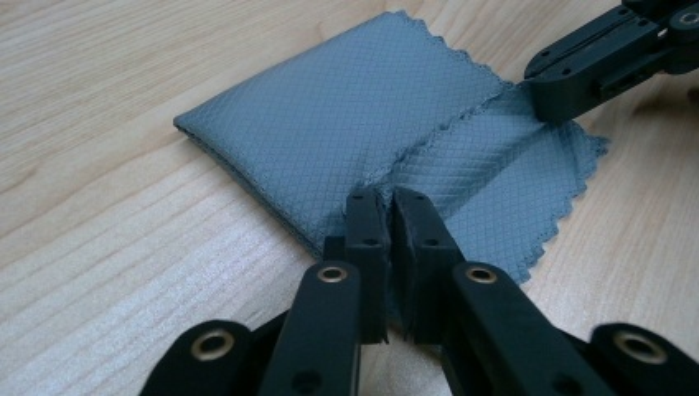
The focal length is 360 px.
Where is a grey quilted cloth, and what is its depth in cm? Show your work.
Position in the image: (376, 111)
Endpoints: (264, 71), (540, 246)
Span in pixels = √((540 − 264)² + (246 − 71)²) = 327 px
True span ≈ 11.5 cm
Distance from the camera = focal length × true span / span in pixels = 360 × 11.5 / 327 = 12.7 cm
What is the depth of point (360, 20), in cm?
18.8
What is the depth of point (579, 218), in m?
0.136
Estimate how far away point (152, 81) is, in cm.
14.5
